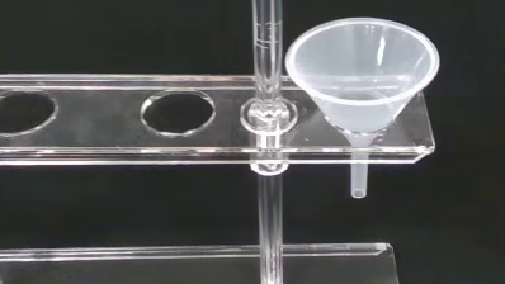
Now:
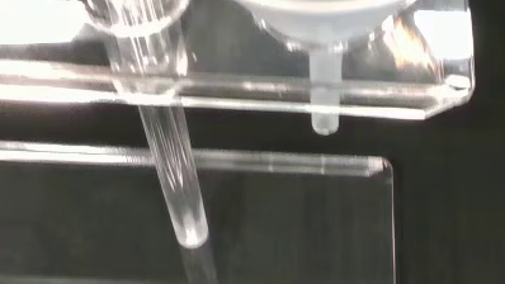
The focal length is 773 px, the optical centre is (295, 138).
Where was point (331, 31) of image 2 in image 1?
[365, 120]
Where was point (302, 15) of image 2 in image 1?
[356, 109]
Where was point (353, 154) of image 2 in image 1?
[366, 242]
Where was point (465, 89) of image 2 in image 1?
[428, 148]
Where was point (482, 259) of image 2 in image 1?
out of view
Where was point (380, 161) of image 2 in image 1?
[384, 244]
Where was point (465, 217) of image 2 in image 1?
[441, 276]
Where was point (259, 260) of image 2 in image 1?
out of view
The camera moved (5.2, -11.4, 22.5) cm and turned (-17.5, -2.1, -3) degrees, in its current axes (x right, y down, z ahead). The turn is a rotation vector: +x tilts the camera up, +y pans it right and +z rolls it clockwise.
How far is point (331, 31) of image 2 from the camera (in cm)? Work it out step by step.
Same point in image 1: (365, 120)
Lens distortion: small
With the camera's turn undone = (365, 120) rotated by (17.5, 2.1, 3) degrees = (406, -121)
Shift in y = -121 − 31 = -152 px
Pixels from centre = -121 − 138 = -259 px
Depth = (focal length × move down − pixels from centre × move ahead) / shift = (773 × (-11.4) − (-259) × 22.5) / (-152) = (-8812.2 − (-5827.5)) / (-152) = -2984.7 / (-152) = 19.6 cm
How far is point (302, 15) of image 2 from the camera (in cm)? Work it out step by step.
Same point in image 1: (356, 109)
Lens distortion: small
With the camera's turn undone = (356, 109) rotated by (17.5, 2.1, 3) degrees = (397, -134)
Shift in y = -134 − 15 = -149 px
Pixels from centre = -134 − 138 = -272 px
Depth = (focal length × move down − pixels from centre × move ahead) / shift = (773 × (-11.4) − (-272) × 22.5) / (-149) = (-8812.2 − (-6120)) / (-149) = -2692.2 / (-149) = 18.1 cm
